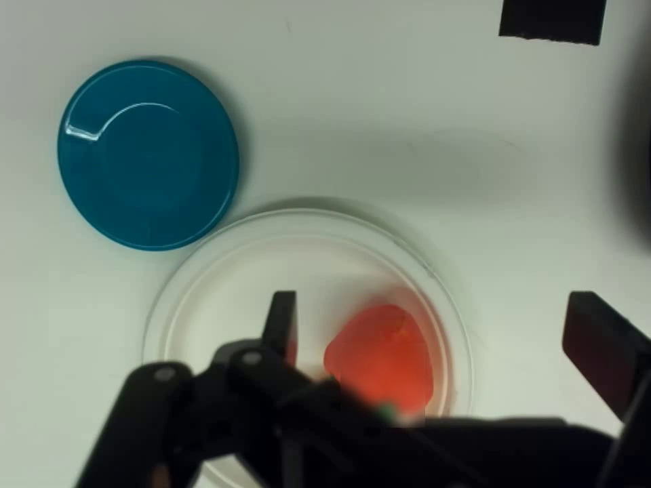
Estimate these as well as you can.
Measure pixel 184,340 to pixel 94,125, straight line. (Unit: centimeters)
=> About 12.8 centimetres.
Measure pixel 607,353 to pixel 370,215, straight line. (Unit: centimeters)
=> About 15.3 centimetres.
Measure pixel 283,131 to pixel 486,390, straight line. (Unit: centimeters)
=> About 18.3 centimetres.
how far away is pixel 370,215 from the camera in this shot
(Unit: centimeters)
=> About 27.0 centimetres.
Give the depth of pixel 184,340 relative to the camera. (Unit: centimeters)
=> About 28.5 centimetres.
Is pixel 607,353 more in the foreground than pixel 94,125? Answer yes or no.
=> Yes.
For this image, is pixel 283,131 less than 62 centimetres away from the camera? Answer yes or no.
=> Yes.
